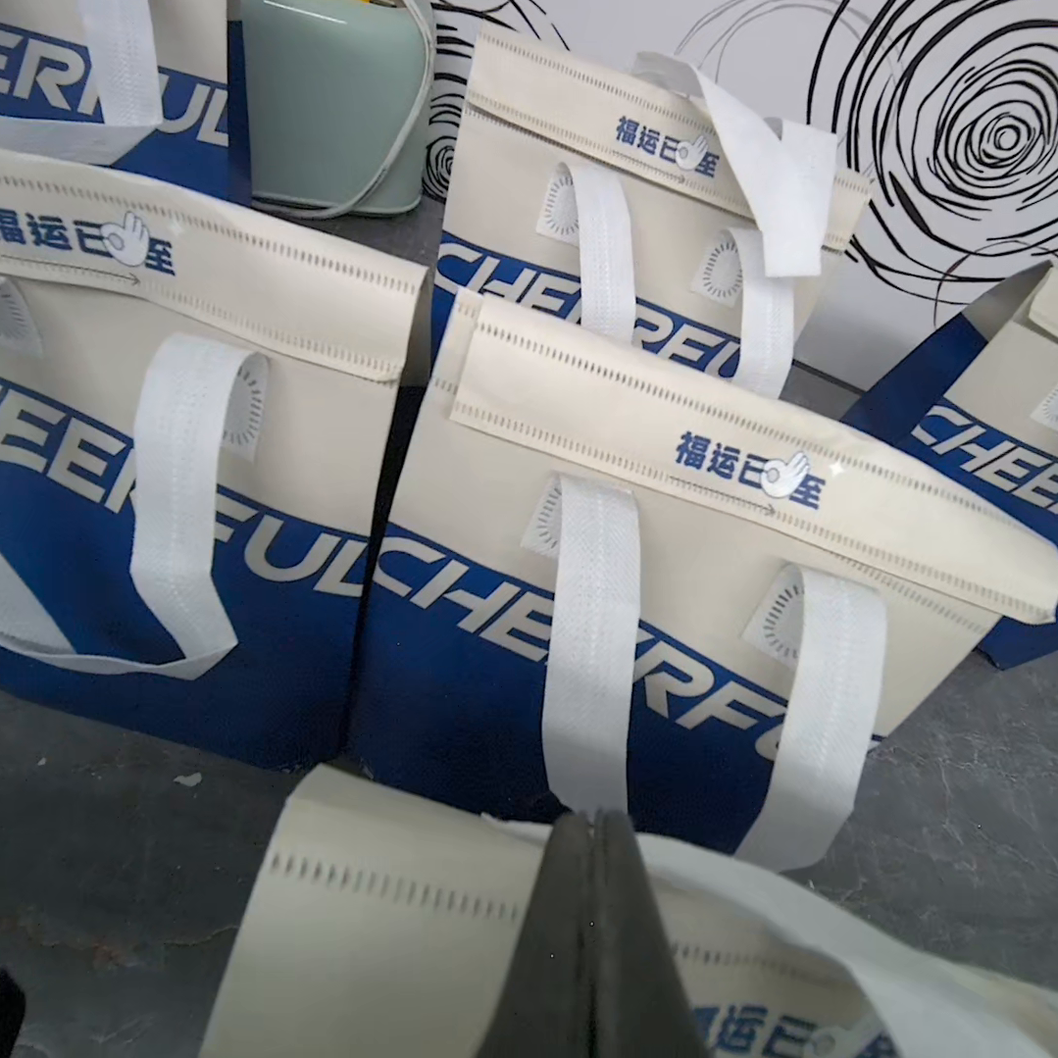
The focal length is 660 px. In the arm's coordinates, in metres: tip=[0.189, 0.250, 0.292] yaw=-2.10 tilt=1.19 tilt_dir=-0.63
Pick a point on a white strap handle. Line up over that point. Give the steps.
White strap handle: at (200, 371)
Going straight down, the gripper lands at: (449, 1003)
Offset right in the image: about -0.104 m
Offset up in the image: about 0.116 m
Image right, in the arm's axes = (cos(yaw), sin(yaw)) = (cos(-2.10), sin(-2.10)) = (-0.505, -0.863)
Image up, in the arm's axes = (-sin(yaw), cos(yaw)) = (0.863, -0.505)
Move = offset right * image right + offset up * image up = -0.104 * (-0.505, -0.863) + 0.116 * (0.863, -0.505) = (0.153, 0.031) m
Goal = tip + move = (0.189, 0.250) + (0.153, 0.031) = (0.342, 0.281) m
Length of the move = sqrt(0.153^2 + 0.031^2) = 0.156 m
Already lined up (within 0.02 m)? 0.156 >= 0.02, so no
